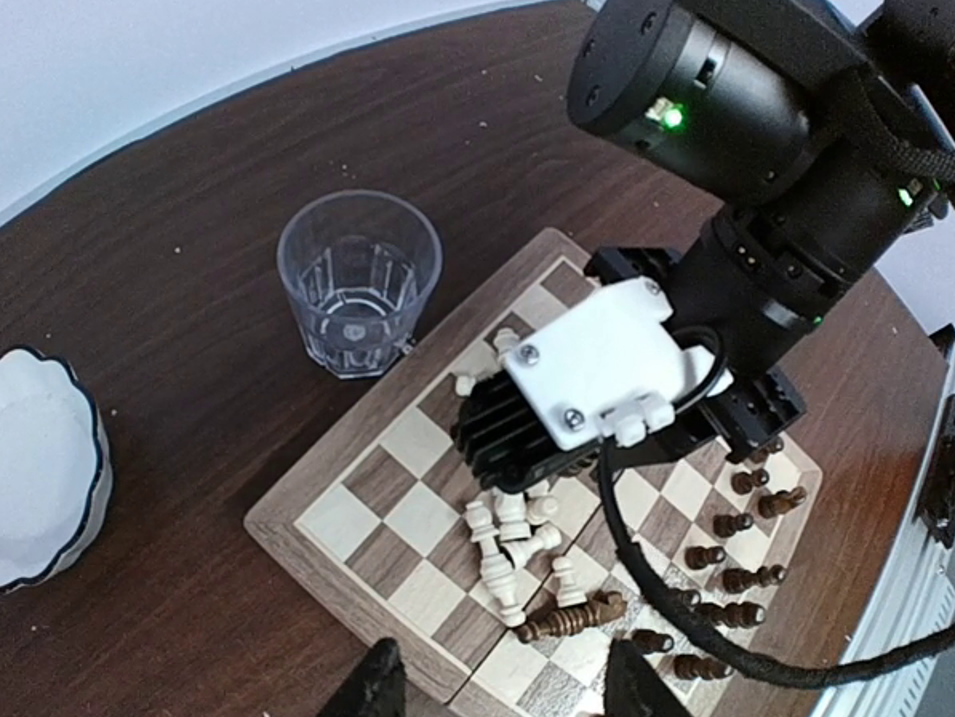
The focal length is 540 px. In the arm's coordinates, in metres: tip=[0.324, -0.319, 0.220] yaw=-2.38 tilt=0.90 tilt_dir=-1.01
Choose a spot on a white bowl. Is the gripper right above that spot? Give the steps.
White bowl: at (43, 472)
Going straight down, the gripper lands at: (417, 639)
Offset right in the picture ~ -0.236 m
Offset up in the picture ~ 0.062 m
Picture right, in the arm's axes = (cos(yaw), sin(yaw)) = (cos(-2.38), sin(-2.38)) = (-0.724, -0.690)
Picture up, in the arm's axes = (-sin(yaw), cos(yaw)) = (0.690, -0.724)
Move = offset right * picture right + offset up * picture up = -0.236 * (-0.724, -0.690) + 0.062 * (0.690, -0.724) = (0.214, 0.118) m
New position = tip + move = (0.324, -0.319) + (0.214, 0.118) = (0.538, -0.201) m
Distance to move = sqrt(0.214**2 + 0.118**2) = 0.244 m
Lined up (within 0.02 m)? 0.244 >= 0.02, so no
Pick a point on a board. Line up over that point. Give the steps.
Board: at (363, 522)
Going straight down, the gripper lands at: (417, 639)
Offset right in the picture ~ -0.032 m
Offset up in the picture ~ 0.059 m
Picture right, in the arm's axes = (cos(yaw), sin(yaw)) = (cos(-2.38), sin(-2.38)) = (-0.724, -0.690)
Picture up, in the arm's axes = (-sin(yaw), cos(yaw)) = (0.690, -0.724)
Move = offset right * picture right + offset up * picture up = -0.032 * (-0.724, -0.690) + 0.059 * (0.690, -0.724) = (0.064, -0.021) m
New position = tip + move = (0.324, -0.319) + (0.064, -0.021) = (0.388, -0.340) m
Distance to move = sqrt(0.064**2 + (-0.021)**2) = 0.067 m
Lined up already (within 0.02 m)? 0.067 >= 0.02, so no
